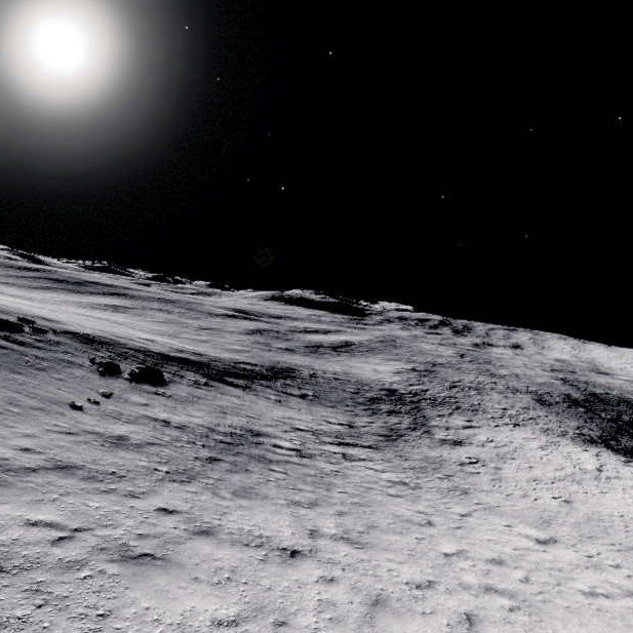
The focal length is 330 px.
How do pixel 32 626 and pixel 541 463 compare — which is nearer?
pixel 32 626

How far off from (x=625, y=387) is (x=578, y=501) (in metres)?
68.4

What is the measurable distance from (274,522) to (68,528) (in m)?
5.02

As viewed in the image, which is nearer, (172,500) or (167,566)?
(167,566)

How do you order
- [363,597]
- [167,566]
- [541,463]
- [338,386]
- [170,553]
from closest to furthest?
[167,566], [170,553], [363,597], [541,463], [338,386]

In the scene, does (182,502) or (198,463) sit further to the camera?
(198,463)

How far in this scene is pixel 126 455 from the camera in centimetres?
1066

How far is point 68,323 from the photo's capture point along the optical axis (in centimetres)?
2751

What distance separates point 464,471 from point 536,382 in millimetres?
48731

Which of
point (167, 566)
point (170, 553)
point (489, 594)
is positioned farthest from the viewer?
point (489, 594)

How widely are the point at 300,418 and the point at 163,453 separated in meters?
14.0

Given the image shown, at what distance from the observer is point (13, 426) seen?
990 centimetres

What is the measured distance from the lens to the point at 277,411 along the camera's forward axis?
24.7m

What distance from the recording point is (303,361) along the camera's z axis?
48.2m

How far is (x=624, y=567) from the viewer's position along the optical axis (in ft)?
38.9

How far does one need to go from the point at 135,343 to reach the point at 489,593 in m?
30.5

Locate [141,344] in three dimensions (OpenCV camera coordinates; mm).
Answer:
(-16229, 2667, 30556)

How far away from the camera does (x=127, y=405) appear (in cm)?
1563

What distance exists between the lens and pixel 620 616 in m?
8.76

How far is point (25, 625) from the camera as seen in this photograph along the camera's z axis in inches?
169

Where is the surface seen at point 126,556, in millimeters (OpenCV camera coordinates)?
(-3505, 4459, 6120)

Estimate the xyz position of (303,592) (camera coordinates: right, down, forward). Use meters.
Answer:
(-0.27, 5.66, 6.74)

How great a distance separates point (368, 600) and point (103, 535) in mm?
5613
